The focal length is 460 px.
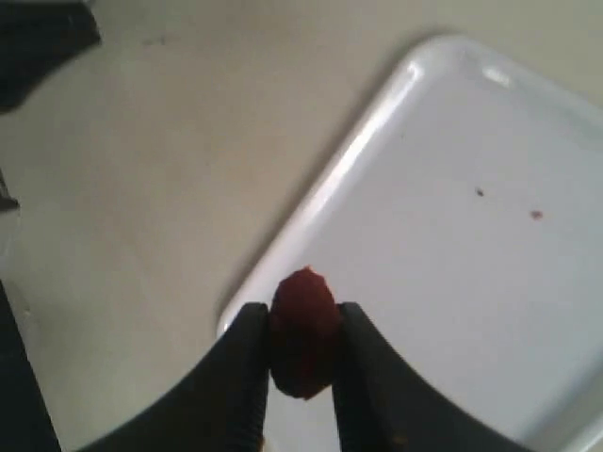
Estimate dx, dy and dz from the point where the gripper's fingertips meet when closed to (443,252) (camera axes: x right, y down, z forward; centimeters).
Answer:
(8.0, -0.6, 13.9)

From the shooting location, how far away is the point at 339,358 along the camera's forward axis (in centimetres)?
10.3

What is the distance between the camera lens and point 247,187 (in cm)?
35.1

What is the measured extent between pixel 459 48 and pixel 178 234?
0.255m

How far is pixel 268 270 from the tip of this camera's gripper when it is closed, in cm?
20.5

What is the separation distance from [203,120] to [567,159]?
10.66 inches

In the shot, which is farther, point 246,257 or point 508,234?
point 246,257

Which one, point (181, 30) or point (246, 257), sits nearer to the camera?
point (246, 257)

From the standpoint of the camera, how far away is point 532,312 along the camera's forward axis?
23.1 centimetres

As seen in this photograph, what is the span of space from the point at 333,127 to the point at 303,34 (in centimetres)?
7.8

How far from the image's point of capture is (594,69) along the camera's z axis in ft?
0.750

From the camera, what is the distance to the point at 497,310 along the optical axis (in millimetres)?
240

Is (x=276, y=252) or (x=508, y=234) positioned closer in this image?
(x=508, y=234)

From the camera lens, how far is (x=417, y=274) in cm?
26.6

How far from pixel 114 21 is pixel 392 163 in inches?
14.39

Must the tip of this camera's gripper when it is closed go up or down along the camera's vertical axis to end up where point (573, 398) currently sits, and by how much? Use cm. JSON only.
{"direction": "down", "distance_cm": 5.7}

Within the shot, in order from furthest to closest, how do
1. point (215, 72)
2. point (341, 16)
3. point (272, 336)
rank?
point (215, 72) → point (341, 16) → point (272, 336)

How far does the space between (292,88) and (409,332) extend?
18.7 centimetres

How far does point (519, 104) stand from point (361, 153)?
0.303 feet

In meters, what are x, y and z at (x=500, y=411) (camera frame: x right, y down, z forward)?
(0.100, 0.101, 0.233)

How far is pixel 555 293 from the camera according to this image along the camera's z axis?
0.226 m

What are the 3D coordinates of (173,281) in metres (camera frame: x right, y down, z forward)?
(-0.104, 0.061, 0.385)

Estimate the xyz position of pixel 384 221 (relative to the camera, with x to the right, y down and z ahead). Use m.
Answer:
(0.051, 0.009, 0.282)

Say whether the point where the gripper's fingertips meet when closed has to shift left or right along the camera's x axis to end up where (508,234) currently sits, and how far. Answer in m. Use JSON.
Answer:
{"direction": "right", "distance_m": 0.108}

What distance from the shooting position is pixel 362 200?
293 millimetres

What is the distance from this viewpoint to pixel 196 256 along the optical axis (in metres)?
0.373

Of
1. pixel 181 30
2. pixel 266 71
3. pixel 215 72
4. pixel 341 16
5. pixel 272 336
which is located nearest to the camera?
pixel 272 336
